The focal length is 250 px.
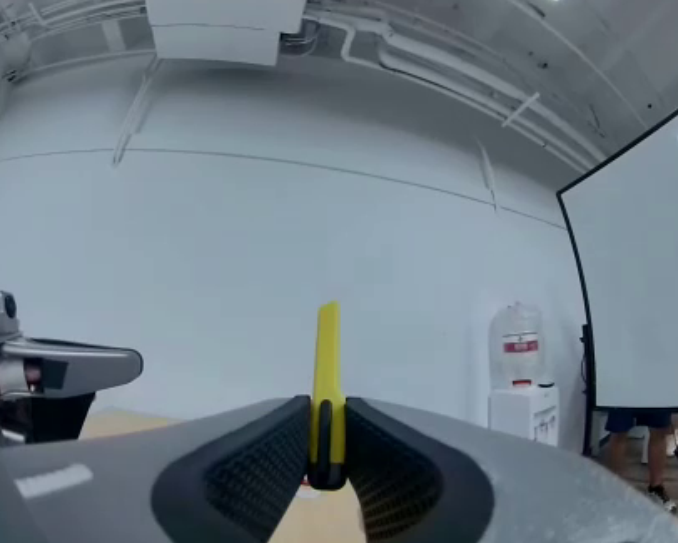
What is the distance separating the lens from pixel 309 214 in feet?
4.168

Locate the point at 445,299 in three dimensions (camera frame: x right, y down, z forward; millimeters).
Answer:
(583, 154, 1330)

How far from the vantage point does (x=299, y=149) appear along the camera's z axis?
54.17 inches

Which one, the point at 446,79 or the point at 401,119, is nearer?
the point at 446,79

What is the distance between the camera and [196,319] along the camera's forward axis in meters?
0.995

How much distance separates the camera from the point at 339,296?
46.83 inches

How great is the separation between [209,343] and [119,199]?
910 millimetres

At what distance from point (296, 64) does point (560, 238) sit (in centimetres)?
259.9

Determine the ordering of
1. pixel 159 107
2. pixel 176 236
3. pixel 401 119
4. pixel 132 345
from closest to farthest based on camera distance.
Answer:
pixel 132 345
pixel 176 236
pixel 159 107
pixel 401 119

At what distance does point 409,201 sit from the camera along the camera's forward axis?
4.792ft

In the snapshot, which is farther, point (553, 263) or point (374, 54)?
point (553, 263)

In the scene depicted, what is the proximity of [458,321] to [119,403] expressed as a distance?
171.5cm

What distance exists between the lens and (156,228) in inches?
41.49

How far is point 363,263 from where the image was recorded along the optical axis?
1.268 metres

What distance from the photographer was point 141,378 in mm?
859

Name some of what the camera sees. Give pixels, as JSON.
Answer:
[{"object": "yellow utility knife", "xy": [324, 350]}]

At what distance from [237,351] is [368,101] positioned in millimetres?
1848

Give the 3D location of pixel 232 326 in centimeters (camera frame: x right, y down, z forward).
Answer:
(-46.0, 23.9, 102.9)
